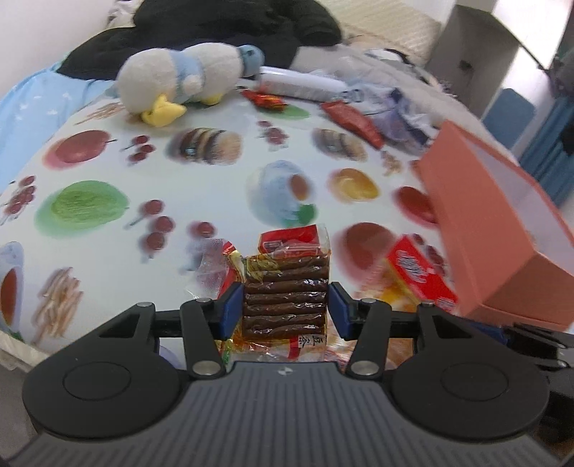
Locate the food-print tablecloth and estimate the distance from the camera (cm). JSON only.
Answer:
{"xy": [215, 186], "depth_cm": 28.4}

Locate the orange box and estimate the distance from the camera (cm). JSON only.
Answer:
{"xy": [502, 230], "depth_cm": 21.8}

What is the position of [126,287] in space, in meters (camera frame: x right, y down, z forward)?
(-0.122, 0.047, 0.175)

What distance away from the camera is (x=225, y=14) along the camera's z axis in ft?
1.548

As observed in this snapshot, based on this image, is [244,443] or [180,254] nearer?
[244,443]

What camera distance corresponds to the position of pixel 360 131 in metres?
0.468

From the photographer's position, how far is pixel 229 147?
345 millimetres

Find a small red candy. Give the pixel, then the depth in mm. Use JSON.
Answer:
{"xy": [267, 100], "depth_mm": 442}

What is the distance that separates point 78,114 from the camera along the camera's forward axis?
314 mm

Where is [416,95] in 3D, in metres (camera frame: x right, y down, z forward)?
(0.401, -0.401, 0.692)

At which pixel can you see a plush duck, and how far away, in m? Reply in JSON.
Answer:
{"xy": [179, 79], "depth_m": 0.303}

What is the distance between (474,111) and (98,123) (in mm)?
2225

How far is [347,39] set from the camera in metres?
1.489

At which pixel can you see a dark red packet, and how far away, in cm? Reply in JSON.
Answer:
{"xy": [349, 118], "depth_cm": 46.9}

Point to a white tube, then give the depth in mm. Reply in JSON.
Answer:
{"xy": [297, 82], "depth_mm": 491}

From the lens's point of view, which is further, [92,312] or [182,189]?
[182,189]

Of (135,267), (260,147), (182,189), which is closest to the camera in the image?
(135,267)

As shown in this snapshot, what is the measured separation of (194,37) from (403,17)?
1717mm

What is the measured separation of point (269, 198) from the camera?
0.294 metres

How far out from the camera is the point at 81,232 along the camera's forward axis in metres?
0.189

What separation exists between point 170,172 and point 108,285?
0.499ft

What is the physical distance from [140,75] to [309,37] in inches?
20.76

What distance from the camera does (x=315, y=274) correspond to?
15.1 cm
